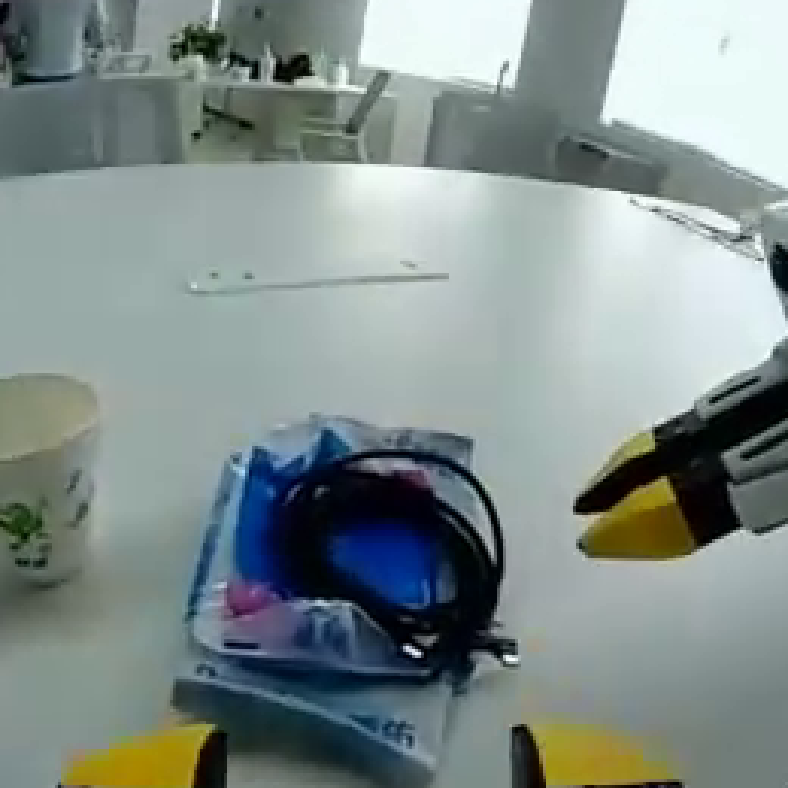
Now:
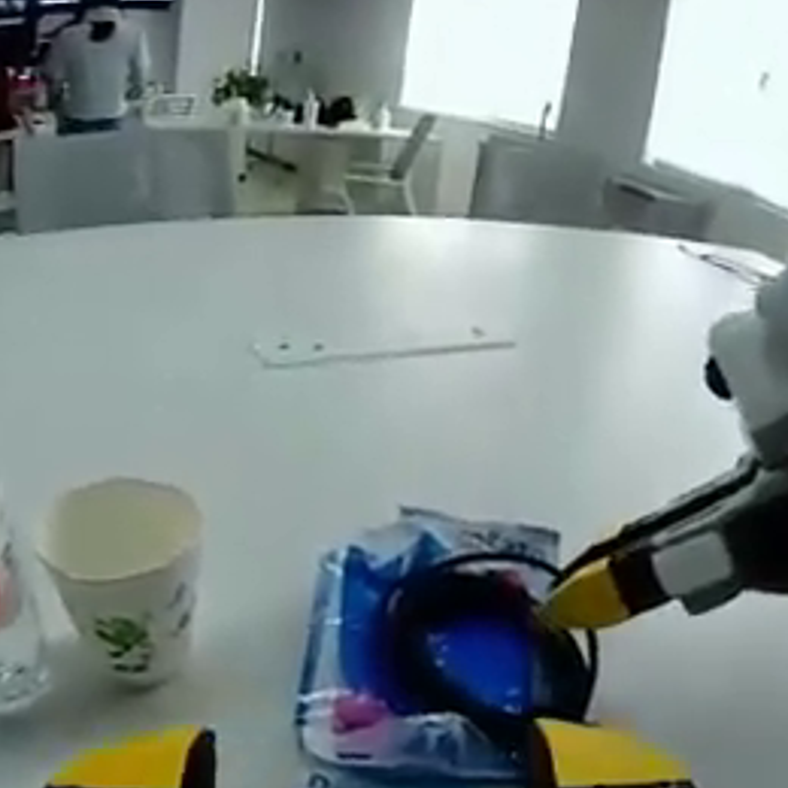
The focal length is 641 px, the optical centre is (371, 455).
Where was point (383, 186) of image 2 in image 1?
[337, 140]
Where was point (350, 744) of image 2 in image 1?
[236, 631]
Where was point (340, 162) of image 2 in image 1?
[295, 117]
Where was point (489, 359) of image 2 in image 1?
[420, 289]
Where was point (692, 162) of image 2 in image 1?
[649, 123]
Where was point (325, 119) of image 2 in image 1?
[282, 75]
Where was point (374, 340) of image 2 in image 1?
[305, 271]
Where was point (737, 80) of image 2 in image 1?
[699, 43]
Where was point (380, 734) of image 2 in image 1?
[267, 622]
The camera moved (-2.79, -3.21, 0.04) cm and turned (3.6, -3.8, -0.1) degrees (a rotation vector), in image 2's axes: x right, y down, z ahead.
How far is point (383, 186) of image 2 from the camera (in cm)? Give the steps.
Match in image 1: (337, 140)
Lens distortion: too large to triangulate
Estimated depth ≈ 311.2 cm
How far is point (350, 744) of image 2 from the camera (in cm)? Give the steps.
Match in image 1: (236, 631)
Lens distortion: too large to triangulate
Estimated depth ≈ 23.9 cm
